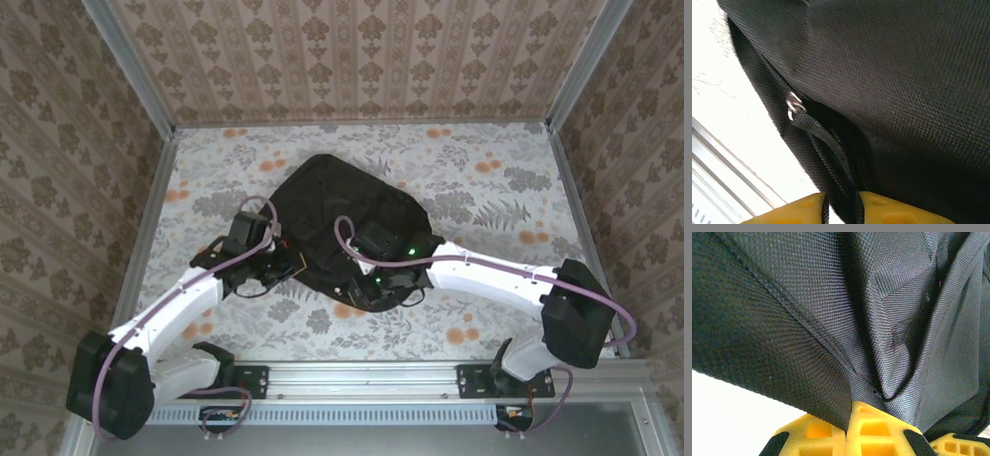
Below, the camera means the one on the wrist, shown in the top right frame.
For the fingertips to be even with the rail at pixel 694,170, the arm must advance 15.0 centimetres.
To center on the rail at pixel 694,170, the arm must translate left.
